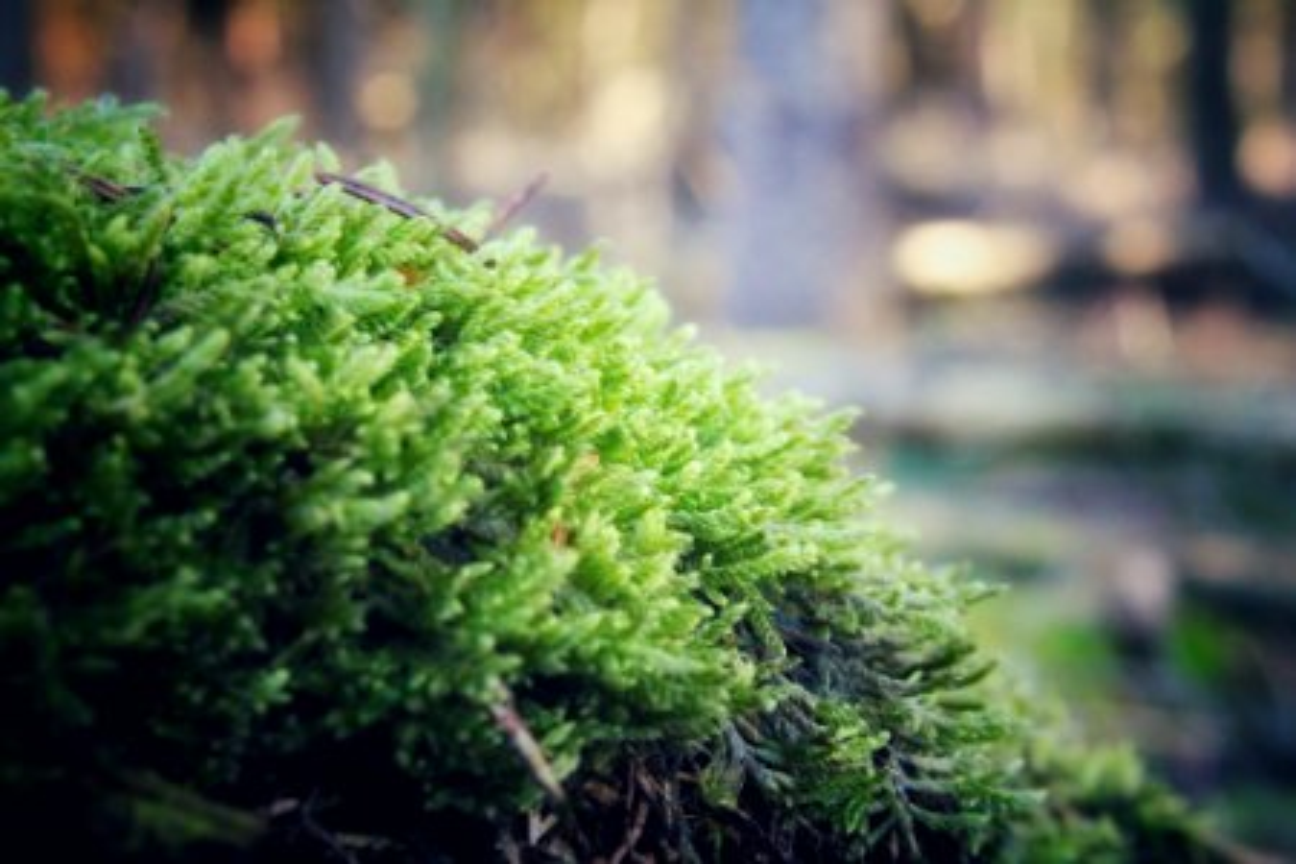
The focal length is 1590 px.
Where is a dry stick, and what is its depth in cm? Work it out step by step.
Location: (393, 205)
Edge pixels: (315, 174), (476, 246)
Apparent size = sqrt((476 - 315)^2 + (246 - 174)^2) = 176 px
True size: about 4.0 cm
Distance = focal length * true size / apparent size = 1590 * 4.0 / 176 = 36.1 cm
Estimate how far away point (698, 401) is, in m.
0.378
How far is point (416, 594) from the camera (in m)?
0.314
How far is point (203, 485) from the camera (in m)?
0.307
